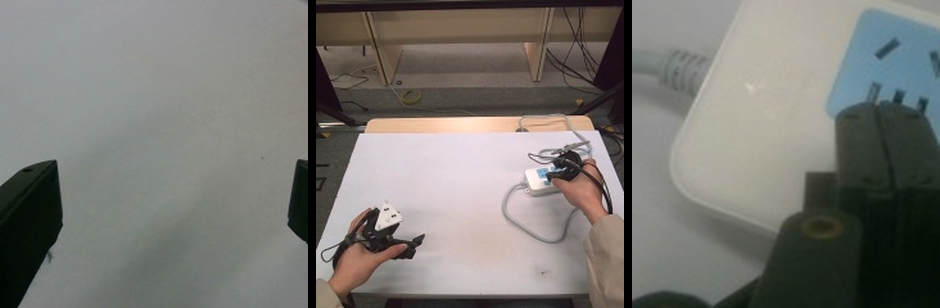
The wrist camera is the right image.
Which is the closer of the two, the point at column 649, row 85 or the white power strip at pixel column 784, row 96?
The white power strip at pixel column 784, row 96.
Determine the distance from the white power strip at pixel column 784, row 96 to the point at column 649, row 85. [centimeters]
Approximately 6 cm.
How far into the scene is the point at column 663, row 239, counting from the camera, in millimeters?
Approximately 155 mm.
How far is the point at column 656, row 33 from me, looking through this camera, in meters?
Approximately 0.17 m.
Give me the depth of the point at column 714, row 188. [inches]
Approximately 5 in.
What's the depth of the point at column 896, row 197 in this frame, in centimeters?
Approximately 8 cm.
